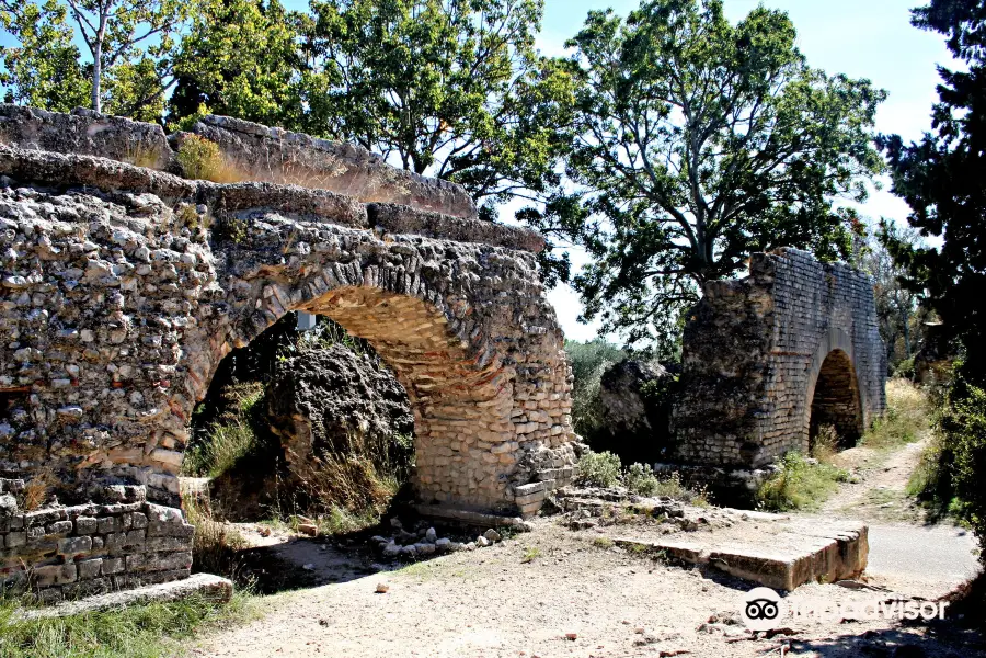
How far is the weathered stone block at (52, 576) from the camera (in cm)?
407.4
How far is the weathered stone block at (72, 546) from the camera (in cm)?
416.0
